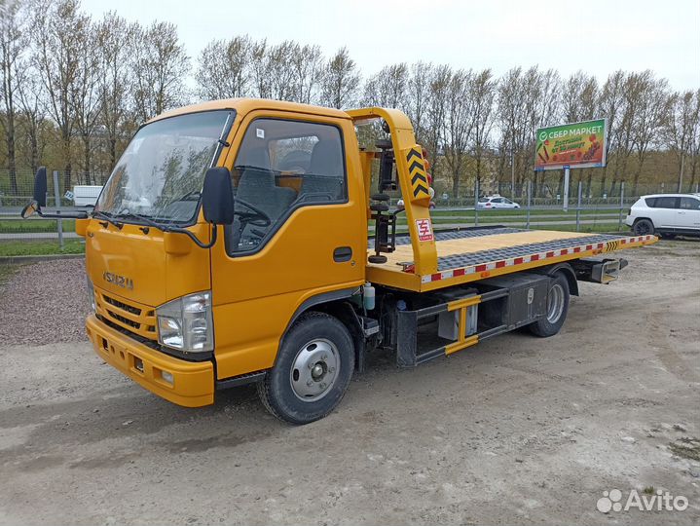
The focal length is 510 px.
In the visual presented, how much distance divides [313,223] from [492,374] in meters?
2.69

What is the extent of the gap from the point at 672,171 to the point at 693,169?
6.45 ft

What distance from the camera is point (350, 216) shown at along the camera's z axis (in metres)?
4.06

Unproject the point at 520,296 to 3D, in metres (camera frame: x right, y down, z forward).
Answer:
(1.89, 0.37, 5.68)

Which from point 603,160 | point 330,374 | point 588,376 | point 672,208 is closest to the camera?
point 330,374

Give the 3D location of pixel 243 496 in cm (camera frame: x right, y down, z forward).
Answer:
(-65, 143, 314)

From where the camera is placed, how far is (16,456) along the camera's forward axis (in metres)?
3.57

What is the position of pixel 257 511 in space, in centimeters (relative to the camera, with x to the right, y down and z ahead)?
(-54, 145, 298)

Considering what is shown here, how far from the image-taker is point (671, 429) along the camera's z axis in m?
3.99

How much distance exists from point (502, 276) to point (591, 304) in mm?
3425

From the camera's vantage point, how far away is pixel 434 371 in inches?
212

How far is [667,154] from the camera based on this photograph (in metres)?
50.0

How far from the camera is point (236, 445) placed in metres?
3.77

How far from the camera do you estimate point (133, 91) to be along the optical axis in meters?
28.8

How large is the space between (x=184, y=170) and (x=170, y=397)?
5.05 ft

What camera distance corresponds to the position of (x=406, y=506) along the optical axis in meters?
3.04

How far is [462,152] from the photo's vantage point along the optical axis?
4644 cm

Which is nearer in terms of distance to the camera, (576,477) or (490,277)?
(576,477)

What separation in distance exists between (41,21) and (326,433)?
30.0m

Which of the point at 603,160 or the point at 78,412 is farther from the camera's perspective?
the point at 603,160

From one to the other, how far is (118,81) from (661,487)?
1248 inches

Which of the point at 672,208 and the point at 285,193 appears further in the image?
the point at 672,208

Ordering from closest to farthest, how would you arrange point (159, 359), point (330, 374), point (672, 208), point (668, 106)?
point (159, 359)
point (330, 374)
point (672, 208)
point (668, 106)
